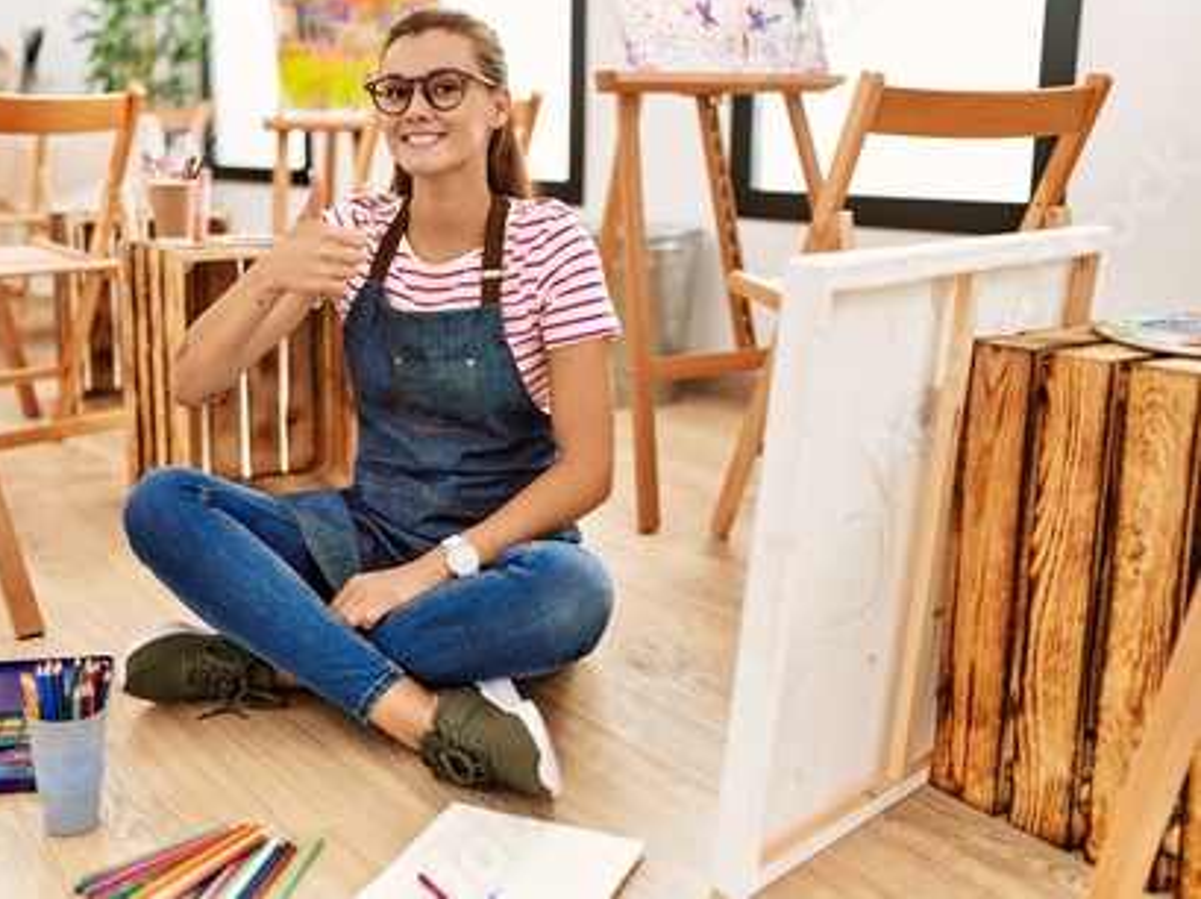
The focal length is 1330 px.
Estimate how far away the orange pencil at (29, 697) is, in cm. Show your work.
Edges: (27, 673), (35, 721)
Actual span across the view ≈ 4.6 cm
Span in the image = √((35 − 27)² + (721 − 673)²) = 49 px
Depth = focal length × actual span ÷ span in the image = 1330 × 4.6 ÷ 49 = 124.9 cm
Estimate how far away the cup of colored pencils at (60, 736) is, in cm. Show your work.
Edges: (66, 658), (66, 837)
Actual span across the view ≈ 17.0 cm
Span in the image = 837 − 658 = 179 px
Depth = focal length × actual span ÷ span in the image = 1330 × 17.0 ÷ 179 = 126.3 cm
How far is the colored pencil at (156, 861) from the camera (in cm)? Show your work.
Edges: (73, 894), (256, 828)
Actual span across the view ≈ 17.9 cm
Span in the image = √((256 − 73)² + (894 − 828)²) = 195 px
Depth = focal length × actual span ÷ span in the image = 1330 × 17.9 ÷ 195 = 122.1 cm
